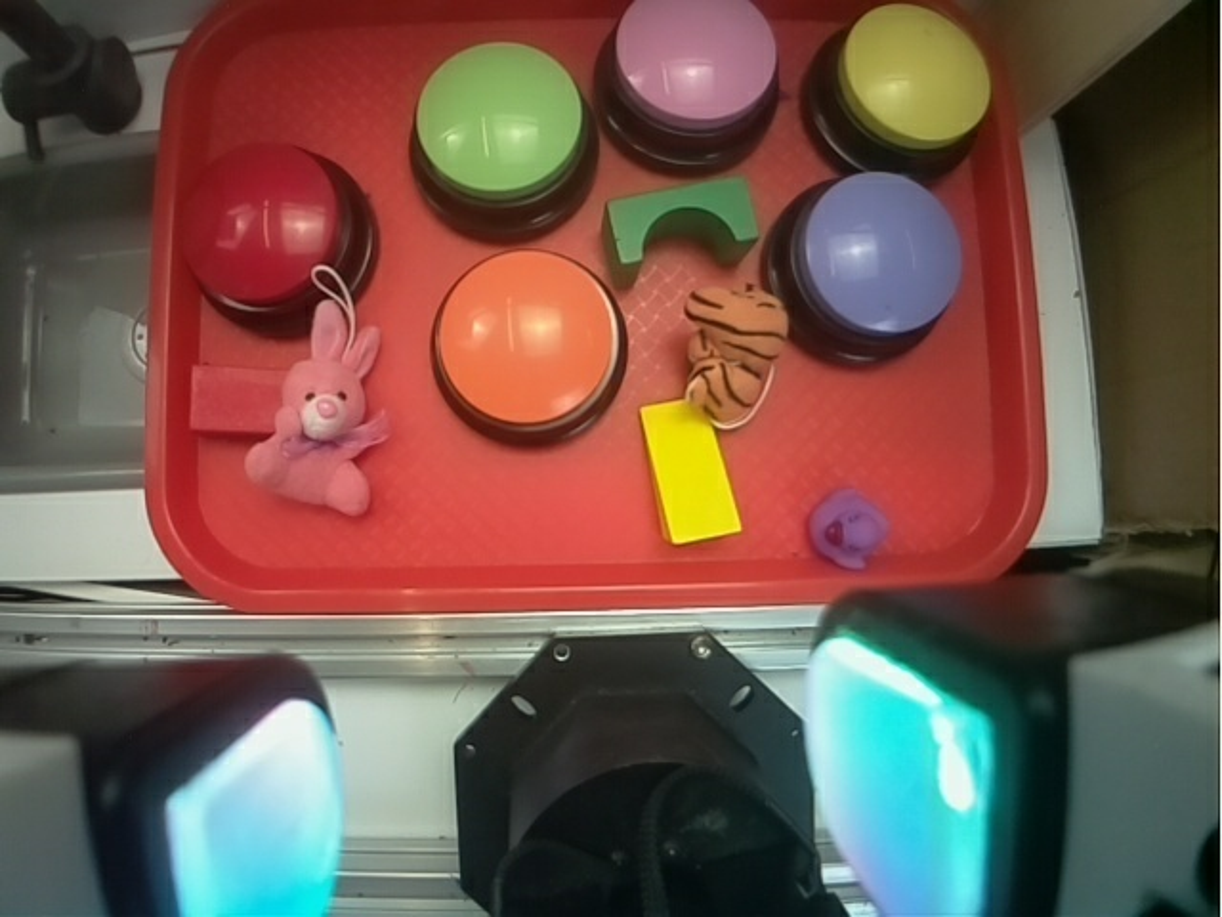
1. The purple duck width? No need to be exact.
33mm
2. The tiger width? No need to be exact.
37mm
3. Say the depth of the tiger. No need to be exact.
261mm
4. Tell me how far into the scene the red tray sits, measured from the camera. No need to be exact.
282mm
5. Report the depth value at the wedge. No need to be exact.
278mm
